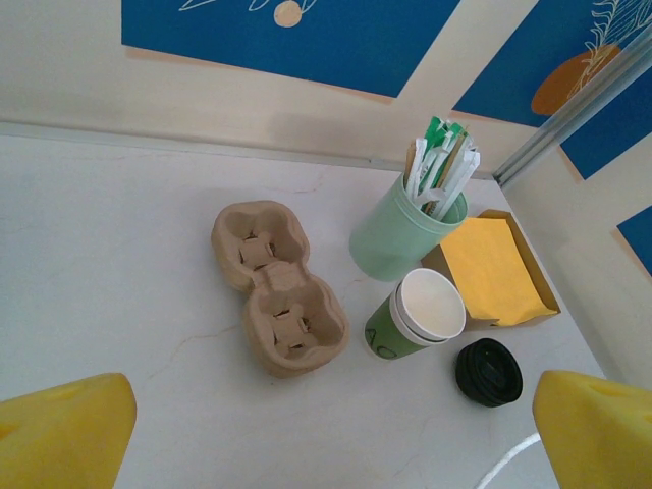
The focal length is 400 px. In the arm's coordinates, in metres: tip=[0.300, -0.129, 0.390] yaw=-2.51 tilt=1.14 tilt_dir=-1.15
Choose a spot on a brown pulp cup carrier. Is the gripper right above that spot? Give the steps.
Brown pulp cup carrier: pixel (295, 323)
Where the gripper would land: below the image
Offset right in the image: about 0.099 m
Offset up in the image: about 0.184 m
Image right, in the arm's axes = (cos(yaw), sin(yaw)) = (cos(-2.51), sin(-2.51)) = (-0.807, -0.590)
Image up, in the arm's axes = (-sin(yaw), cos(yaw)) = (0.590, -0.807)
Move = offset right * image right + offset up * image up = 0.099 * (-0.807, -0.590) + 0.184 * (0.590, -0.807) = (0.029, -0.207) m
Goal = tip + move = (0.300, -0.129) + (0.029, -0.207) = (0.329, -0.336) m
Distance to move = sqrt(0.029^2 + (-0.207)^2) = 0.209 m
Lined up (within 0.02 m)? 0.209 >= 0.02, so no
